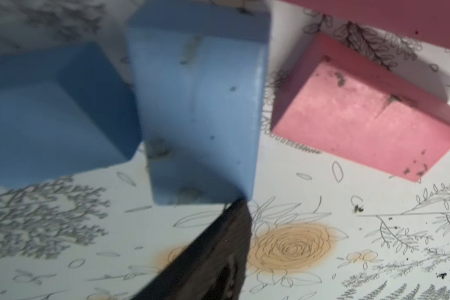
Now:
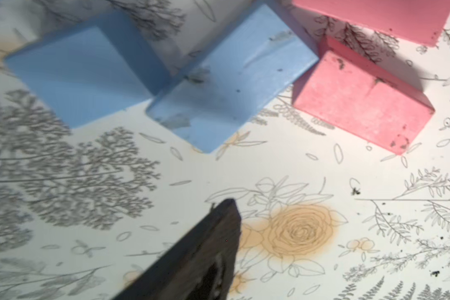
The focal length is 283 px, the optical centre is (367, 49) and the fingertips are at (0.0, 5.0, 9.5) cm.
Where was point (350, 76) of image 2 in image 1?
[353, 94]
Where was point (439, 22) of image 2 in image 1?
out of view
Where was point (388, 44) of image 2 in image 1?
[407, 44]
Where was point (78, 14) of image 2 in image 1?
out of view
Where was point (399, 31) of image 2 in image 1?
[429, 35]
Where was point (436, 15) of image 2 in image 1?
out of view
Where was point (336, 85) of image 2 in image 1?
[333, 107]
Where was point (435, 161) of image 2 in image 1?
out of view
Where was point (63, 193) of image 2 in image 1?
out of view
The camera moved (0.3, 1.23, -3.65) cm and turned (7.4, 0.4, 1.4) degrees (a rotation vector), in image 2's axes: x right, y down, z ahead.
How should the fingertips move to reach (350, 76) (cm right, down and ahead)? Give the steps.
Same point in image 1: (353, 94)
Lens distortion: small
Corrected for the turn = (353, 94) rotated by (-7.4, -0.4, -1.4) degrees = (352, 133)
Shift in y = 133 − 76 = 57 px
Pixels from centre = 133 − 49 = 84 px
Depth = (focal length × move down − pixels from centre × move ahead) / shift = (283 × 1.23 − 84 × (-3.65)) / 57 = (348.09 − (-306.6)) / 57 = 654.69 / 57 = 11.5 cm
Right of the camera = (x − centre x) × depth / focal length = (350 − 367) × 11.5 / 283 = -0.7 cm
Down from the camera = (y − centre y) × depth / focal length = (76 − 49) × 11.5 / 283 = 1.1 cm
From the fingertips = (right, down, depth) − fingertips = (-0.7, 1.1, 11.5) − (0.0, 5.0, 9.5) = (-0.7, -3.9, 2.0) cm
Is that point where the fingertips would close? no
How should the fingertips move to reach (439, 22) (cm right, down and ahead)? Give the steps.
Same point in image 1: out of view, so can't triangulate
Estimated depth ≈ 11.4 cm
Right of the camera = (x − centre x) × depth / focal length = (439 − 367) × 11.4 / 283 = 2.9 cm
Down from the camera = (y − centre y) × depth / focal length = (22 − 49) × 11.4 / 283 = -1.1 cm
From the fingertips = (right, down, depth) − fingertips = (2.9, -1.1, 11.4) − (0.0, 5.0, 9.5) = (2.9, -6.1, 1.9) cm
Is that point where the fingertips would close? no
